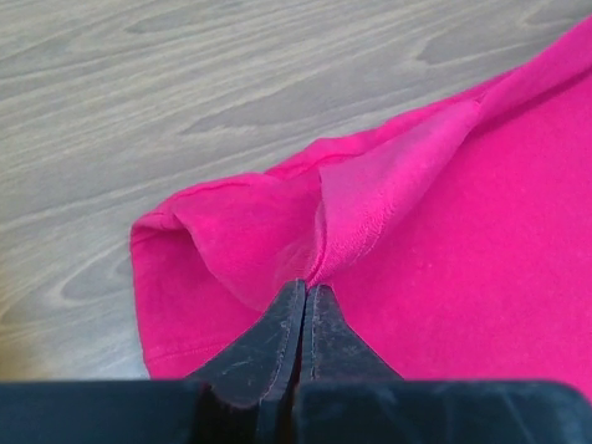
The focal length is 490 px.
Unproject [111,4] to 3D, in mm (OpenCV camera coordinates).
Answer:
(-137, -161, 374)

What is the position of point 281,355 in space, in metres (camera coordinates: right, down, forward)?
(-0.003, 0.024, 0.088)

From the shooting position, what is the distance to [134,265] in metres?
0.304

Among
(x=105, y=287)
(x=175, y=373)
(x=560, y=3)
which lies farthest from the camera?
(x=560, y=3)

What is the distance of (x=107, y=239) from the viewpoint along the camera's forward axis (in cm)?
31.2

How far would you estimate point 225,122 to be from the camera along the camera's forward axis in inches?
13.66

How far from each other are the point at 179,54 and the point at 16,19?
117 millimetres

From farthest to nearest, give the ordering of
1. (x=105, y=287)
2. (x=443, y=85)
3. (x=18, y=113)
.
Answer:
(x=443, y=85) → (x=18, y=113) → (x=105, y=287)

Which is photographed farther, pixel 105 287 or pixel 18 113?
pixel 18 113

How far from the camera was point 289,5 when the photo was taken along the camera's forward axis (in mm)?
386

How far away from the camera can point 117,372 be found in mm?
285

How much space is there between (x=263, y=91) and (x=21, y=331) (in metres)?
0.219

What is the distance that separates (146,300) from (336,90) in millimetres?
199

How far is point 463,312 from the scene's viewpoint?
1.008 feet

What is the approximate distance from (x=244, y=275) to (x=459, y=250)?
0.488 feet

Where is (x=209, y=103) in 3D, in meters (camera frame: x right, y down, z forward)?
(-0.061, -0.083, 0.351)

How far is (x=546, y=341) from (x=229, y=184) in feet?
0.751

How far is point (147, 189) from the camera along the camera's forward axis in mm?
326

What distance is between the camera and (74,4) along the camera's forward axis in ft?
1.218

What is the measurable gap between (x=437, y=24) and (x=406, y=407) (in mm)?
414

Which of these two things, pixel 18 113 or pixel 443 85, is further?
pixel 443 85

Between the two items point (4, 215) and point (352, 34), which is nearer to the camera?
point (4, 215)

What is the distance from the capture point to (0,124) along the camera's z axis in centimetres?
33.4
